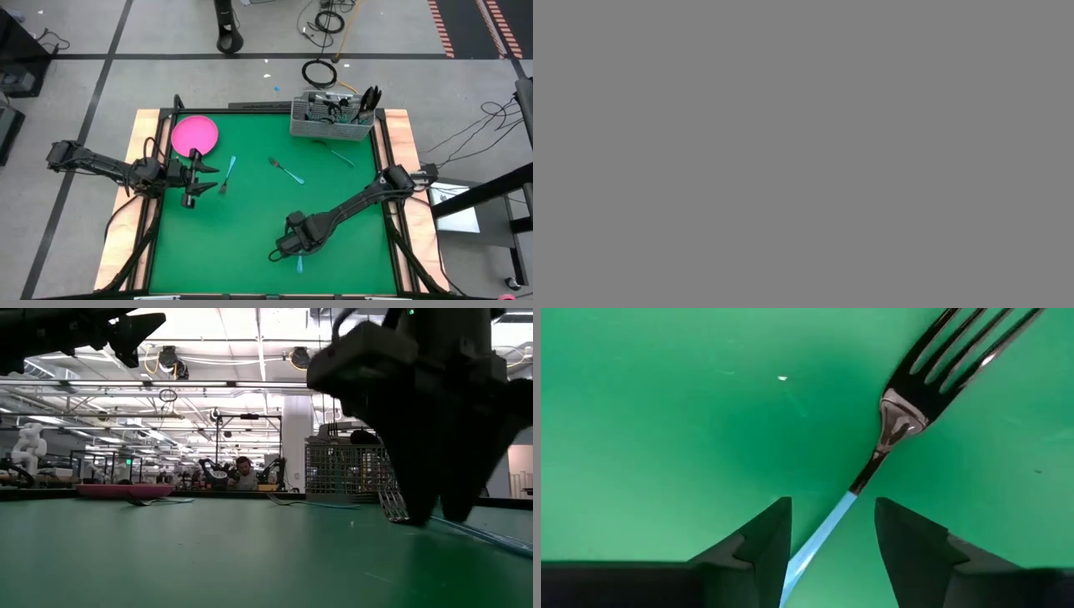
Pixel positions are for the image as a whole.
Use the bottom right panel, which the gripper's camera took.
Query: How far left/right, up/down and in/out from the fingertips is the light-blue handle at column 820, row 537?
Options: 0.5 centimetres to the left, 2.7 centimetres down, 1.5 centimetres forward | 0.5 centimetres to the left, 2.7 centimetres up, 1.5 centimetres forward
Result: 0.5 centimetres to the left, 2.7 centimetres down, 1.5 centimetres forward
